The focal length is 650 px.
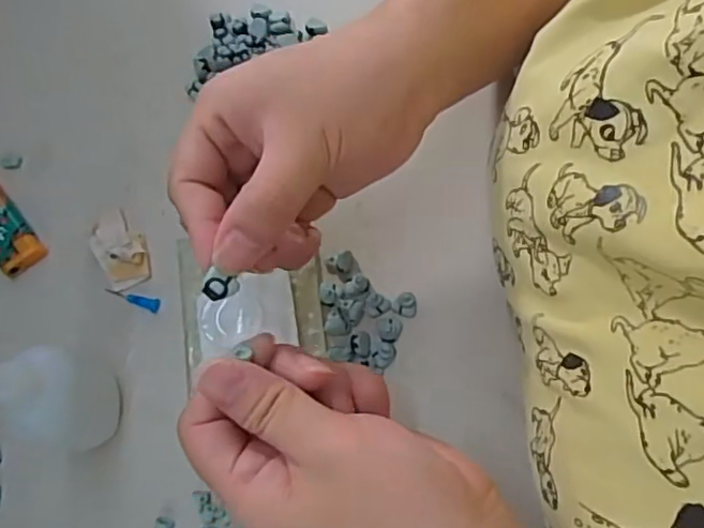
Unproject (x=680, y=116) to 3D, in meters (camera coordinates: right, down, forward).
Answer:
(0.102, -0.046, 0.198)

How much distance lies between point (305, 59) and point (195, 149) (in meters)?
0.054

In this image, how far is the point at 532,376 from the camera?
10.34 inches

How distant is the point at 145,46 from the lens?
39.0cm

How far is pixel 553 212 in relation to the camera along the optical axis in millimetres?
232

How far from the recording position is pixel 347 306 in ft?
1.061

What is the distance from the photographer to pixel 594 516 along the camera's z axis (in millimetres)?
220

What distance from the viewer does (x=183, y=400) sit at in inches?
12.59

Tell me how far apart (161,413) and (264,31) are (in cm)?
21.8

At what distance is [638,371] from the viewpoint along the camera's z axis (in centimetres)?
20.5

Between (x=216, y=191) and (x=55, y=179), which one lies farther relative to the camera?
(x=55, y=179)

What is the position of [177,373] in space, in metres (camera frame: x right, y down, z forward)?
(-0.086, 0.054, 0.324)

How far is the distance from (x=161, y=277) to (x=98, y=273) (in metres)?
0.034

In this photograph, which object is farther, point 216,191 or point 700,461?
point 216,191

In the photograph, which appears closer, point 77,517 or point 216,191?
point 216,191

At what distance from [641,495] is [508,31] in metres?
0.196

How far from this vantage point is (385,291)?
1.084 ft

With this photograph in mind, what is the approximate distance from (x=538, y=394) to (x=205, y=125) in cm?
16.5

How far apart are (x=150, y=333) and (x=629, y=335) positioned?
22.8cm

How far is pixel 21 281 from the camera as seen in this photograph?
0.346 m

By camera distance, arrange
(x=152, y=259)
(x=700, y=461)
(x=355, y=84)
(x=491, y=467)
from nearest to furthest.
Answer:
(x=700, y=461), (x=355, y=84), (x=491, y=467), (x=152, y=259)

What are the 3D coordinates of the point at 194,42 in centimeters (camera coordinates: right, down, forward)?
(-9.2, -13.0, 38.4)

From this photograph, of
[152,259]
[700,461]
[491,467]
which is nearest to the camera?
[700,461]
